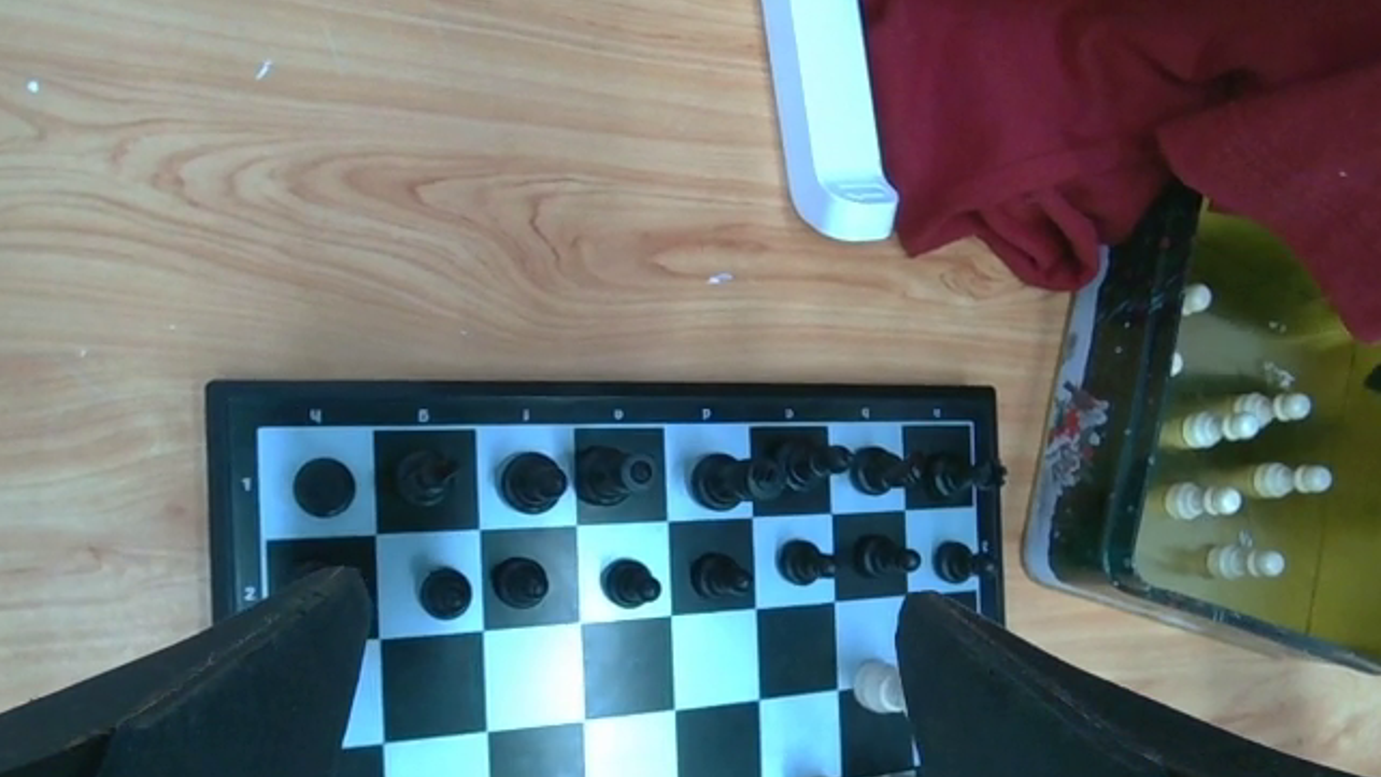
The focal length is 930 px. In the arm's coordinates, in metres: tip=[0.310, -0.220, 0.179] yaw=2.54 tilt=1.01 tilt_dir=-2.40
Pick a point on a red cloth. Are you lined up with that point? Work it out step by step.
Red cloth: pixel (1302, 85)
Where the gripper would land if it went straight down: (472, 586)
Error right in the picture ≈ 0.228 m
Error up in the picture ≈ 0.156 m
Picture right, in the arm's axes = (cos(yaw), sin(yaw)) = (cos(2.54), sin(2.54)) = (-0.824, 0.566)
Picture up, in the arm's axes = (-sin(yaw), cos(yaw)) = (-0.566, -0.824)
Move = error right × picture right + error up × picture up = 0.228 × (-0.824, 0.566) + 0.156 × (-0.566, -0.824) = (-0.276, 0.001) m
Goal = tip + move = (0.310, -0.220) + (-0.276, 0.001) = (0.034, -0.219) m
Length of the move = √((-0.276)² + 0.001²) = 0.276 m
Lined up (within 0.02 m)? 0.276 ≥ 0.02, so no
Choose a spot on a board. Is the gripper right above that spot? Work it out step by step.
Board: pixel (644, 724)
Where the gripper would land if it went straight down: (472, 586)
Error right in the picture ≈ 0.059 m
Error up in the picture ≈ -0.044 m
Picture right, in the arm's axes = (cos(yaw), sin(yaw)) = (cos(2.54), sin(2.54)) = (-0.824, 0.566)
Picture up, in the arm's axes = (-sin(yaw), cos(yaw)) = (-0.566, -0.824)
Move = error right × picture right + error up × picture up = 0.059 × (-0.824, 0.566) + (-0.044) × (-0.566, -0.824) = (-0.024, 0.070) m
Goal = tip + move = (0.310, -0.220) + (-0.024, 0.070) = (0.286, -0.150) m
Length of the move = √((-0.024)² + 0.070²) = 0.074 m
Lined up (within 0.02 m)? 0.074 ≥ 0.02, so no
